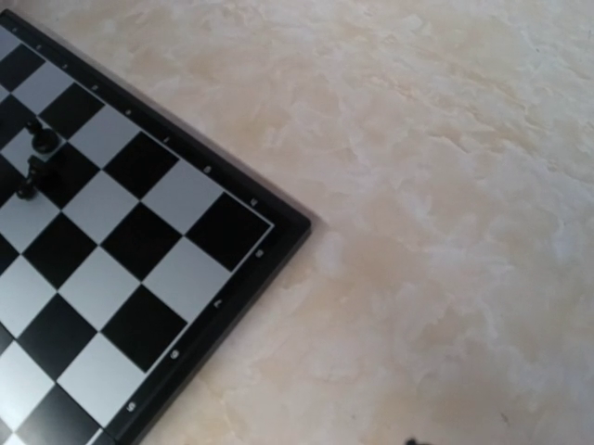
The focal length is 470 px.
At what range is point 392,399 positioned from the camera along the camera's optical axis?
0.730 feet

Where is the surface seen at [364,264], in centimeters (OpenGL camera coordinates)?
(3.8, -2.2, -24.9)

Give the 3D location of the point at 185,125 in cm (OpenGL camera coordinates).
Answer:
(-6.5, 5.9, -28.1)

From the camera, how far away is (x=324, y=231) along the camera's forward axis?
25.6cm

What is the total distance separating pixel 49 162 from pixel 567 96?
0.339 meters

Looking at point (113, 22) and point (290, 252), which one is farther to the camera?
point (113, 22)

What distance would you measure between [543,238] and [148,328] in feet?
0.730

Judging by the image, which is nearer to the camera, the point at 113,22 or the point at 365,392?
the point at 365,392

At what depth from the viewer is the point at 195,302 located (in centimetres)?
22.3

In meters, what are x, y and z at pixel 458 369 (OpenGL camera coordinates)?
(0.084, -0.075, -0.228)

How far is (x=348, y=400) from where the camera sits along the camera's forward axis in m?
0.222

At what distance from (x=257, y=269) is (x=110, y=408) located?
0.096 meters

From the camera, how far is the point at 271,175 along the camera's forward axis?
269 millimetres

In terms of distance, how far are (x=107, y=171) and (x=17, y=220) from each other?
0.186 ft

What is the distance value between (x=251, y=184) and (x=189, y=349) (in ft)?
0.297

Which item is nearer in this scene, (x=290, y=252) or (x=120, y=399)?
(x=120, y=399)

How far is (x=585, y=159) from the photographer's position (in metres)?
0.279

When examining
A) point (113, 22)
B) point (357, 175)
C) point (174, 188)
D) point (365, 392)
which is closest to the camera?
point (365, 392)

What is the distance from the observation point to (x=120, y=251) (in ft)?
0.759

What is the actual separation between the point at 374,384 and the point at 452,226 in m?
0.098

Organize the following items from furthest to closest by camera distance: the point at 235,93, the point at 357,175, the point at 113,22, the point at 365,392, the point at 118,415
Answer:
the point at 113,22 → the point at 235,93 → the point at 357,175 → the point at 365,392 → the point at 118,415

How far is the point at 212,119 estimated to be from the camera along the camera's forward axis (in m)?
0.283

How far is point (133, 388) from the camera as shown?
20.6 centimetres
